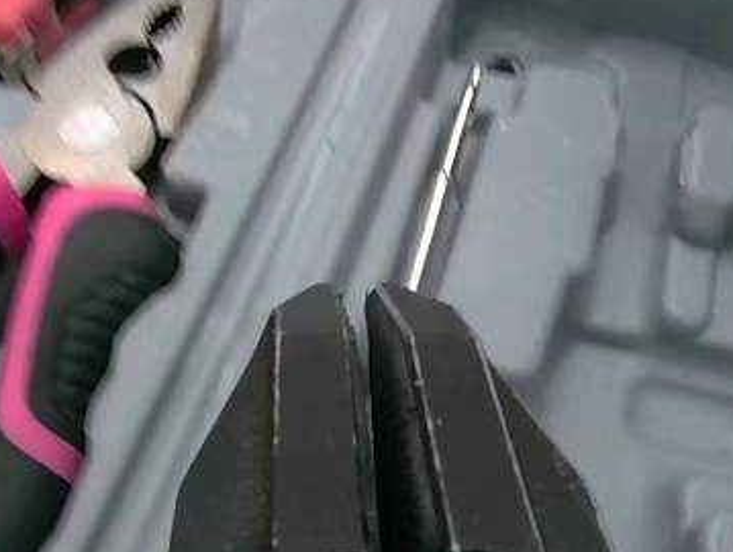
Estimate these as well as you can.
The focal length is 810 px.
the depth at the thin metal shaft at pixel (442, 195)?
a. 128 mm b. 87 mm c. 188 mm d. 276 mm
a
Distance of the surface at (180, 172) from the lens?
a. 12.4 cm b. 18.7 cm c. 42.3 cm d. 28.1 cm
a
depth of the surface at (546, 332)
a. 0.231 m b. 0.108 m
b
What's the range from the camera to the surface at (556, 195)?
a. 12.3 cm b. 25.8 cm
a
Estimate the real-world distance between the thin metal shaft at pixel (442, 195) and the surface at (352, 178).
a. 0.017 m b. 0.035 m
a
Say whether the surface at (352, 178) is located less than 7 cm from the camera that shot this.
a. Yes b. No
b
